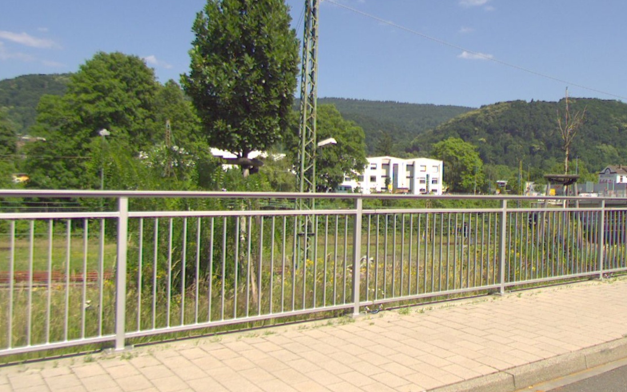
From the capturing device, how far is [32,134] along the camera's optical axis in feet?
253

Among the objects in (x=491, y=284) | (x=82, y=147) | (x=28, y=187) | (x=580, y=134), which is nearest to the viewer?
(x=28, y=187)

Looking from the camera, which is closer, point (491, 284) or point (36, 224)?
point (36, 224)

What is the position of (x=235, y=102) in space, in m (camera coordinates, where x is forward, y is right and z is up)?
(7.47, -0.99, 1.17)

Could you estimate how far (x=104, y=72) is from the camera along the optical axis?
8175 centimetres

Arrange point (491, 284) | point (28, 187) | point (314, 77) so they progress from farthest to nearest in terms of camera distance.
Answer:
point (314, 77) → point (491, 284) → point (28, 187)

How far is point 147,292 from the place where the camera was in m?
6.97

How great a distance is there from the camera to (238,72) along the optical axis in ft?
23.7

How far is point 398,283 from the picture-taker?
7.71 m

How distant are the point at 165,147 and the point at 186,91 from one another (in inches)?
33.8

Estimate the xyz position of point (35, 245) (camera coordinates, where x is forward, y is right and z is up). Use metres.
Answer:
(4.62, -2.13, -0.37)

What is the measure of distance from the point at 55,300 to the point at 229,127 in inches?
113

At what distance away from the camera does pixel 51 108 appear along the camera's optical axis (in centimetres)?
7856

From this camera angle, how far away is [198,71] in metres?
7.47

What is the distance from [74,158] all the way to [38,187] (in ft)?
261

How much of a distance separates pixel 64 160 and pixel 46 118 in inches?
307

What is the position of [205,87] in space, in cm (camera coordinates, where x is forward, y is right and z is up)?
(748, -137, 135)

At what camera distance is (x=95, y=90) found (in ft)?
270

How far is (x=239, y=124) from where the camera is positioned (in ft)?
24.3

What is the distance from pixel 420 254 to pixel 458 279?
6.16 ft

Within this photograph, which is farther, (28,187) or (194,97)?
(194,97)

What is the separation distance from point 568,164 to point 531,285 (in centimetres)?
424

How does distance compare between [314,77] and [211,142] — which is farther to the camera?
[314,77]
